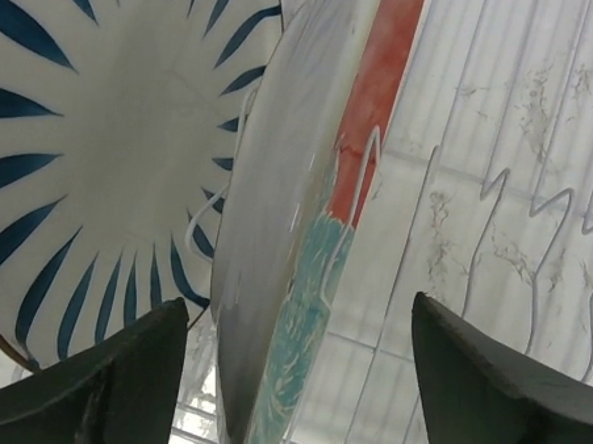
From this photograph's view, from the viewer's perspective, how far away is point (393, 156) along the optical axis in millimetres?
318

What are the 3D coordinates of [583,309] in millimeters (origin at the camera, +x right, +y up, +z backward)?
(171, -52, -301)

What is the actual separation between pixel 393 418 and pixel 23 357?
0.205 m

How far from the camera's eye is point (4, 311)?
0.148 meters

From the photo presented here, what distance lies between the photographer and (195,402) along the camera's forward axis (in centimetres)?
29.1

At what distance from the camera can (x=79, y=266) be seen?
0.182 meters

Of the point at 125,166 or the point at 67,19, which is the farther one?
the point at 125,166

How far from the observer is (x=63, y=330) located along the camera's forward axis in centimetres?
17.7

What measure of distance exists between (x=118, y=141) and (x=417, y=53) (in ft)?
0.712

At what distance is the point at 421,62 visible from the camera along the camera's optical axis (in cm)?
33.1

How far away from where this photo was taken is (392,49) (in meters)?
0.233

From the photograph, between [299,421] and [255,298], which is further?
[299,421]

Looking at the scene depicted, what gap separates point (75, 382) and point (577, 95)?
34.1 cm

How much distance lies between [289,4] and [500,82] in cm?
14.3

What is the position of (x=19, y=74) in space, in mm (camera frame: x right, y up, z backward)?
(-75, 40, -141)

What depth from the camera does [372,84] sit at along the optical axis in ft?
0.756

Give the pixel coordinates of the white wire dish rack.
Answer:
[559,233]

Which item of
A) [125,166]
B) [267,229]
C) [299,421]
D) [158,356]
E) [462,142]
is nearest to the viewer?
[267,229]
